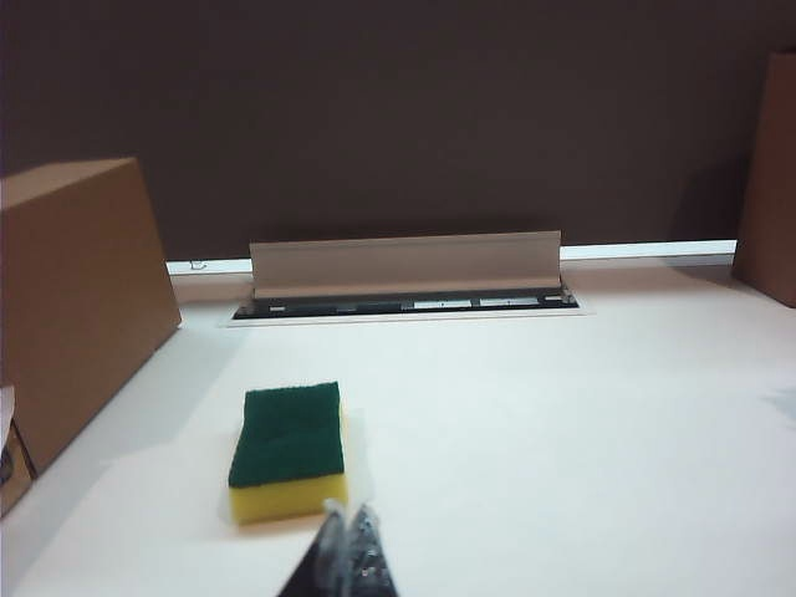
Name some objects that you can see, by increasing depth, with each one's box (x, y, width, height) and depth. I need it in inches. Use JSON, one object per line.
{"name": "green and yellow sponge", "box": [229, 382, 118, 142], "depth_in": 13.9}
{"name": "brown cardboard box", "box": [0, 424, 32, 91], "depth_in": 14.5}
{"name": "brown cardboard box", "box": [1, 159, 179, 316], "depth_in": 17.7}

